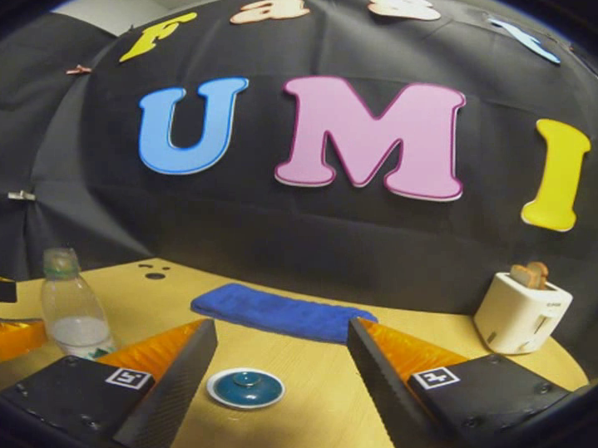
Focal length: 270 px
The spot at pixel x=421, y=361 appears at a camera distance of 8.8 cm.
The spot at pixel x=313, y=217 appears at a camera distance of 54.2 cm.
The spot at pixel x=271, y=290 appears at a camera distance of 59.8 cm.
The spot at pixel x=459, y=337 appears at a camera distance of 40.7 cm.
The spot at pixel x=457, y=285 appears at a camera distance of 47.3 cm.
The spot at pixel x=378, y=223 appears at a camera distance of 50.5 cm.
